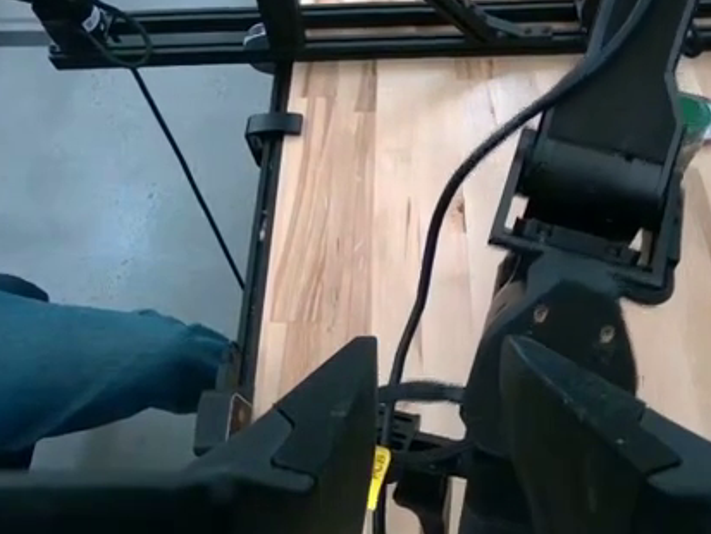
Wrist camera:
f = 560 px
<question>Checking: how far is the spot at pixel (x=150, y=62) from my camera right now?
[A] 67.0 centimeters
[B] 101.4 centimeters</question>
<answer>[A]</answer>
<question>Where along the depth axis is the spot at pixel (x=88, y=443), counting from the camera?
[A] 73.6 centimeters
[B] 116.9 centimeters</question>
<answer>[B]</answer>
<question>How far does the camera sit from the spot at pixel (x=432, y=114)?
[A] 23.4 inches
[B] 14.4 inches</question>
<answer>[A]</answer>
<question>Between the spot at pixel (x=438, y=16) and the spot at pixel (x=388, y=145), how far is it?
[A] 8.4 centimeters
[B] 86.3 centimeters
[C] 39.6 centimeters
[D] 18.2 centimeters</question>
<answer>[D]</answer>
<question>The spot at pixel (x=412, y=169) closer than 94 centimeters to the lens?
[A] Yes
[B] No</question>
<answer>[A]</answer>
